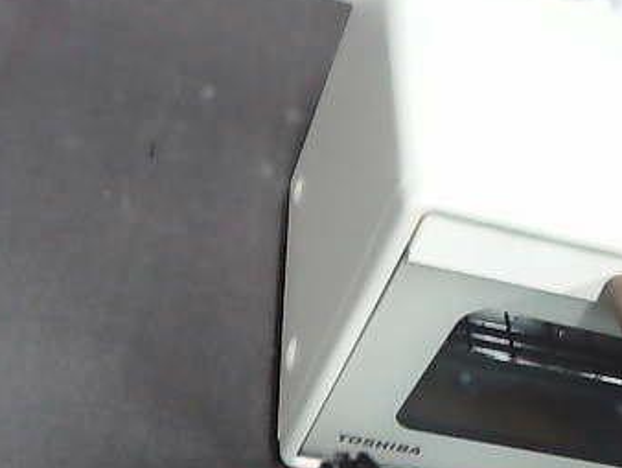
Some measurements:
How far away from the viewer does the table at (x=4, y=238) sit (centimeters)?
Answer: roughly 46.1 centimeters
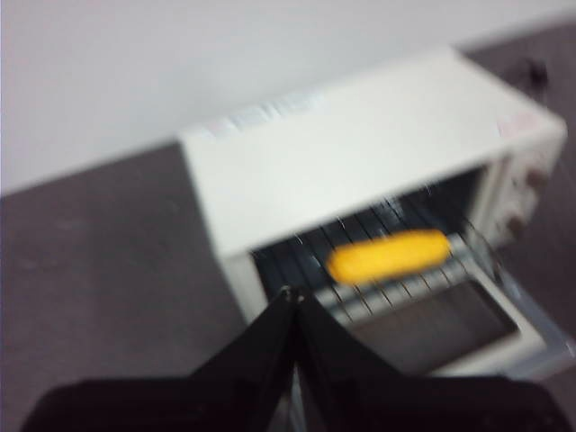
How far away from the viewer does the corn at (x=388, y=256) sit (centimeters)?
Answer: roughly 45.3 centimeters
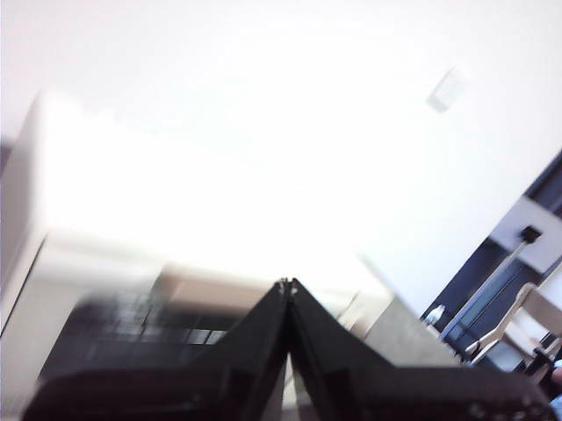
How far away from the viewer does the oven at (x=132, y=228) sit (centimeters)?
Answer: roughly 25.9 centimeters
